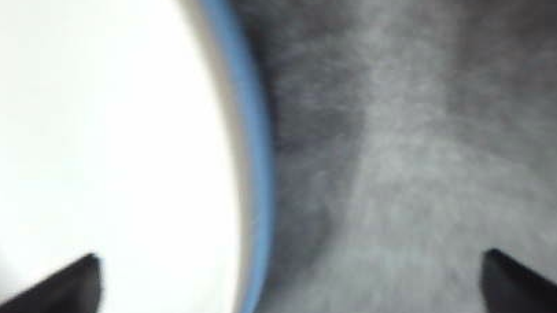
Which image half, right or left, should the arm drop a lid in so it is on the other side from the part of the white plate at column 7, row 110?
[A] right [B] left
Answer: A
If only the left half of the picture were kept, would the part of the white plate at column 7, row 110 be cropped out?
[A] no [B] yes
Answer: A
